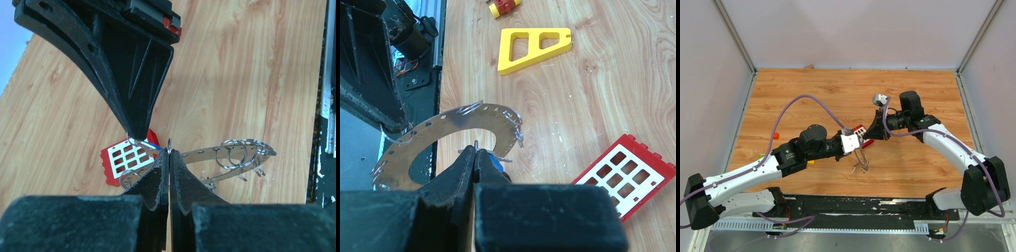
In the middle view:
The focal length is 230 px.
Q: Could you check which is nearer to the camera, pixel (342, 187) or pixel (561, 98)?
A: pixel (561, 98)
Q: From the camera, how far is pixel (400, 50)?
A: 0.459 metres
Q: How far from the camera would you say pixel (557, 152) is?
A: 0.329 metres
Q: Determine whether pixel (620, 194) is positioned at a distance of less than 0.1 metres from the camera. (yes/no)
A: no
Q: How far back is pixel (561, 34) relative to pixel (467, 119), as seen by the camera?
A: 0.221 metres
